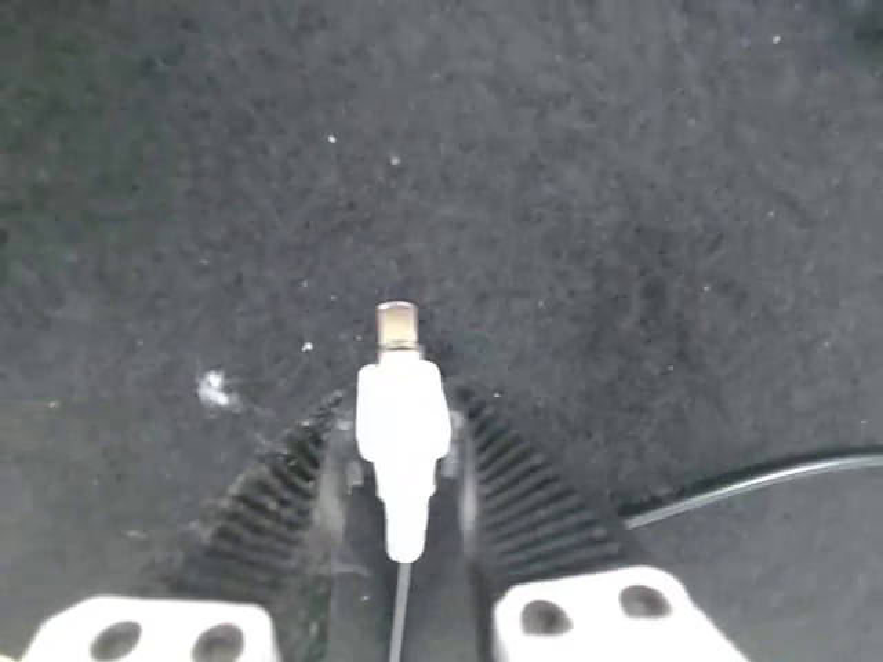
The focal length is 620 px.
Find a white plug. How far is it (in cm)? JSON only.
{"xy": [402, 442], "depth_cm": 10.9}
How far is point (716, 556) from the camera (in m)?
0.147
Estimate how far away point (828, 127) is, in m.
0.116
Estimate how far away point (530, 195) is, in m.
0.110
